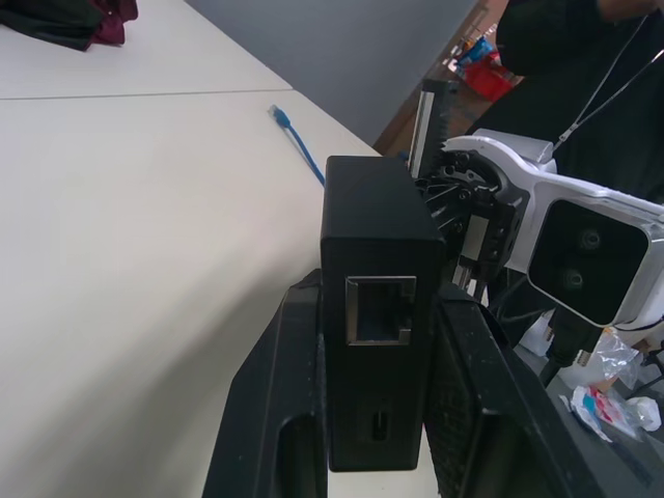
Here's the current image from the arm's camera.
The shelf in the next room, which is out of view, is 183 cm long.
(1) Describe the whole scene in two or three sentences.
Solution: A black gripper holds a black rectangular object with a square metal-rimmed opening above a pale tabletop. A blue cable and some dark fabric lie on the table, and another robot arm with a white and black body is at the right. Behind that arm are a person in dark clothing and some clutter, including plastic bags.
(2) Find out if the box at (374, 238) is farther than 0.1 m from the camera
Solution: no
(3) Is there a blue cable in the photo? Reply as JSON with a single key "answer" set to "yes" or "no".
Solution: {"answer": "yes"}
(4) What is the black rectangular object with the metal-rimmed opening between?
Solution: It is between the two black jaws of the gripper.
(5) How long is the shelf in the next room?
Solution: 183 cm
